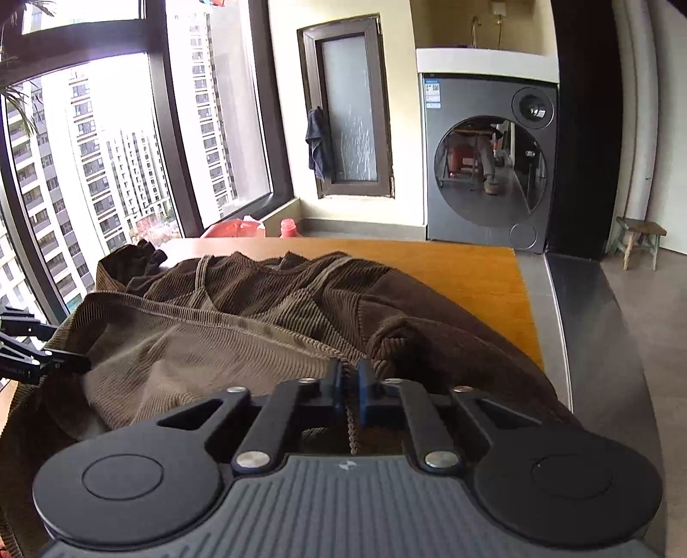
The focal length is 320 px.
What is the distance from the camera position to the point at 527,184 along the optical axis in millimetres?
1266

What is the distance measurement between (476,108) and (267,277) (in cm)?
132.7

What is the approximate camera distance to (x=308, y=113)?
157.7 cm

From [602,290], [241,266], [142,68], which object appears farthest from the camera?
[602,290]

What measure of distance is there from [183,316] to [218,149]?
152.1 cm

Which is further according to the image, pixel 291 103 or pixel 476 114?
pixel 291 103

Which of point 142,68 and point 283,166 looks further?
point 283,166

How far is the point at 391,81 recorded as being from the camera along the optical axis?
1318mm

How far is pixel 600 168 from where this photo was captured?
107.2 cm

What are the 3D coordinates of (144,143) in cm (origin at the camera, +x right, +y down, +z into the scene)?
(-82.0, -61.3, 101.4)

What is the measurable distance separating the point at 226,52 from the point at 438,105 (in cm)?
113.8

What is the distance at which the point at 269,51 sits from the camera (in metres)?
1.405

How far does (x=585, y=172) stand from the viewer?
3.659 feet

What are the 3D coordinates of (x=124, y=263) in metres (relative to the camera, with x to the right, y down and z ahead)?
(-0.355, -0.049, 0.424)

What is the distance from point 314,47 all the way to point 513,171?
1.204m

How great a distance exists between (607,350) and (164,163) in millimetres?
1875

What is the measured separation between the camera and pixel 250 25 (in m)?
1.242

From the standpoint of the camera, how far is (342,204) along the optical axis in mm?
1834

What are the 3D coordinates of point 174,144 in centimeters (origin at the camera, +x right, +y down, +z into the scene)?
(-70.2, -60.8, 107.5)

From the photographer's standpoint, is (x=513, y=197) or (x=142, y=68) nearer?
(x=142, y=68)

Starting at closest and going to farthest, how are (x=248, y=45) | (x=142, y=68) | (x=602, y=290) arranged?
(x=142, y=68)
(x=602, y=290)
(x=248, y=45)

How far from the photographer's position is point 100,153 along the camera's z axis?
84.0cm

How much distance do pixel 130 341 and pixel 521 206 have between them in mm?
1569
